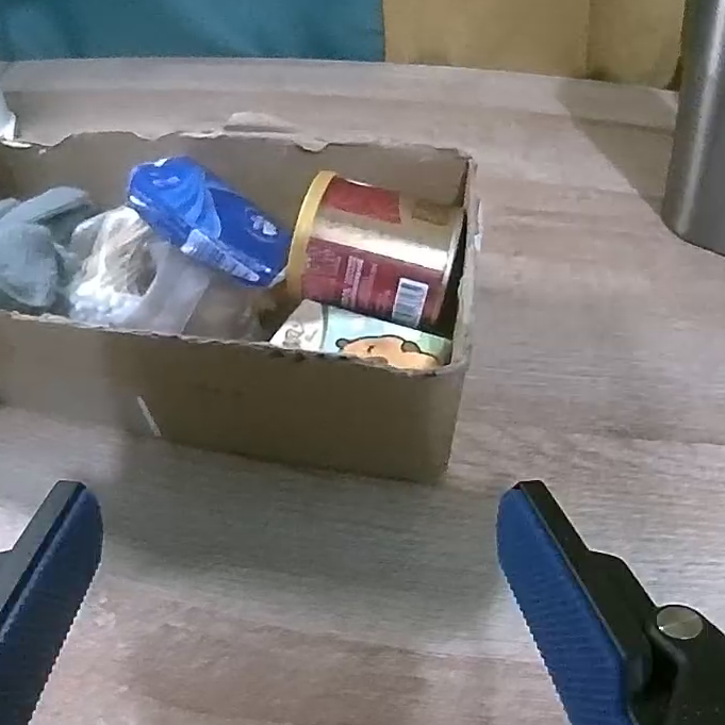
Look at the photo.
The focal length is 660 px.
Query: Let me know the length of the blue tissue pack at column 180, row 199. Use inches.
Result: 2.9 in end to end.
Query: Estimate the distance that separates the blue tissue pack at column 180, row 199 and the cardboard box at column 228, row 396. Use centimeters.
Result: Approximately 8.4 cm.
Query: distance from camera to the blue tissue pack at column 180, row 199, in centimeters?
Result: Its depth is about 25.0 cm.
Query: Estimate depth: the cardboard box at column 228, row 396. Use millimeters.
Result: That's 212 mm.
